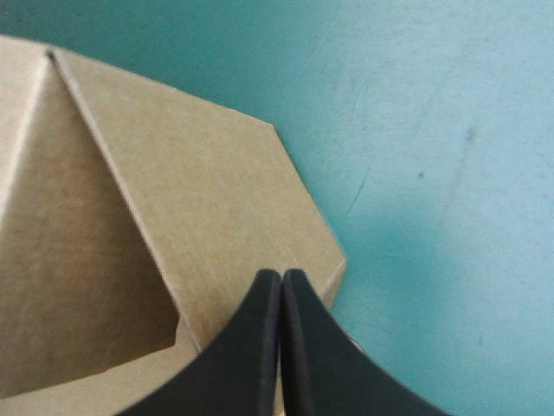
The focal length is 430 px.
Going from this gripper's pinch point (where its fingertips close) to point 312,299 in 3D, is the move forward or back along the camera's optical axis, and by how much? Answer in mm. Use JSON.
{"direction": "back", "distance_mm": 23}

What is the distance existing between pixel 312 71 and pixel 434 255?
14.4cm

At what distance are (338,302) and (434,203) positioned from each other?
0.291ft

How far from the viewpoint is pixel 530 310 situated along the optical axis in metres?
0.25

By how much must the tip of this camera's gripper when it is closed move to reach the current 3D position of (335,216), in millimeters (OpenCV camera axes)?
(38, -13, 162)

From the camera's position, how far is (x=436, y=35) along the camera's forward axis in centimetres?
27.2

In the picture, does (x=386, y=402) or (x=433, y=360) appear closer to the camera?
(x=386, y=402)

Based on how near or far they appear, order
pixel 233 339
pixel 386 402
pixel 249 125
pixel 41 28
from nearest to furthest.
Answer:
pixel 386 402
pixel 233 339
pixel 249 125
pixel 41 28

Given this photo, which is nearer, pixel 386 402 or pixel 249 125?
pixel 386 402

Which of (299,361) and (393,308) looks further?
(393,308)

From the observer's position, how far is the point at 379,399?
63 mm

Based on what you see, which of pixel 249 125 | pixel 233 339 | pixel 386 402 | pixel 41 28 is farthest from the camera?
pixel 41 28

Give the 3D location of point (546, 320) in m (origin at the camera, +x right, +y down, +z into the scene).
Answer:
(0.156, 0.076, 0.248)

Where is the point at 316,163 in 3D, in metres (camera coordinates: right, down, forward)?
(0.027, -0.017, 0.289)

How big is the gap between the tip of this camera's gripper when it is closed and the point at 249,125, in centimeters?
14.2

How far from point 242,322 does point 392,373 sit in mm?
217

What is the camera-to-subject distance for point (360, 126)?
282mm

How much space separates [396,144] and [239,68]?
123 millimetres

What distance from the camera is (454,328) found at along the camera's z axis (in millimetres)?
261

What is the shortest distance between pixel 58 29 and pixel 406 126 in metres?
0.29

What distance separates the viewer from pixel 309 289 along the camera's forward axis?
0.344 feet

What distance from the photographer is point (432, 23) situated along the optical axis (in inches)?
10.73

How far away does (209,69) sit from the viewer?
314mm

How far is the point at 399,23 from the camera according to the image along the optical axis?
10.95 inches

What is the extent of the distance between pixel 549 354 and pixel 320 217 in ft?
0.50

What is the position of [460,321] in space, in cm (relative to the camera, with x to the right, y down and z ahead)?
(11.2, 8.1, 26.1)

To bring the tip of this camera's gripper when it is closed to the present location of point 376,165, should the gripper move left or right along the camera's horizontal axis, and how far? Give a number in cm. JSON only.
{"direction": "right", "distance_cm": 6.4}
